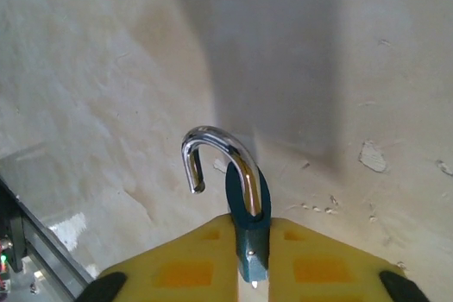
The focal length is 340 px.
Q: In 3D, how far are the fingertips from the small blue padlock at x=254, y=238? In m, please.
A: approximately 0.007 meters
